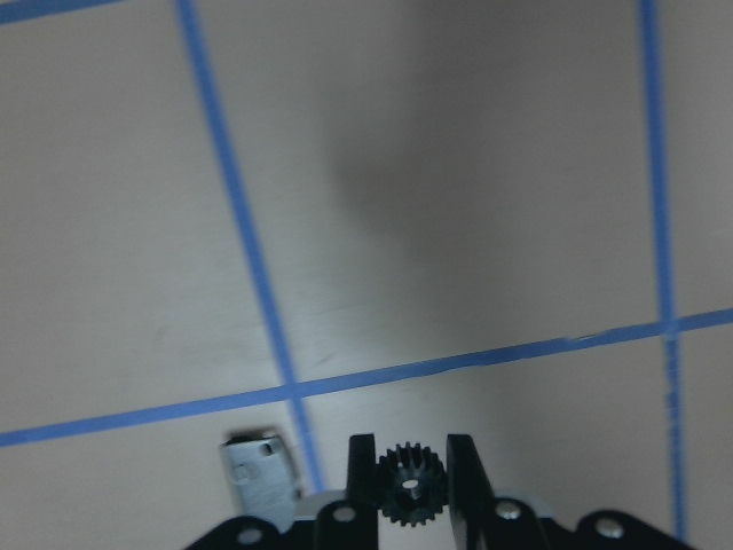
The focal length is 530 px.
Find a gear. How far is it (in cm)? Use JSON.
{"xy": [424, 501], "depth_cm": 15.6}
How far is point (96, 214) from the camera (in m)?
0.30
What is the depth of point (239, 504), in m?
0.35
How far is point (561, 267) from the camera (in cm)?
32.1
